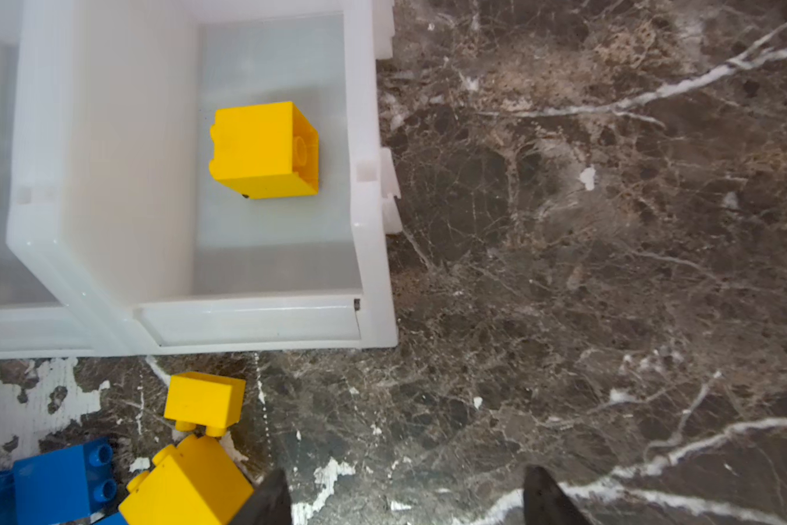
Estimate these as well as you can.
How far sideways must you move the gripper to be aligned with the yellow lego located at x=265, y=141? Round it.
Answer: Left: 6cm
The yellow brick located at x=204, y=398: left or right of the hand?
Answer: Left
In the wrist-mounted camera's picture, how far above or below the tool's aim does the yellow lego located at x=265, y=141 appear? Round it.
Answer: Up: 5cm
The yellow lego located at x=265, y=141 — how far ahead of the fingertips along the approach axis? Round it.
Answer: 12cm
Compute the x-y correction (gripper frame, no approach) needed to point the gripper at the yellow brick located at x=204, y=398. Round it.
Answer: Left: 9cm; down: 5cm
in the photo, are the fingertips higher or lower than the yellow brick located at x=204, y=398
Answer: Lower
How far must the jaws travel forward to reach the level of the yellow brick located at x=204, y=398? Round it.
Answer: 8cm
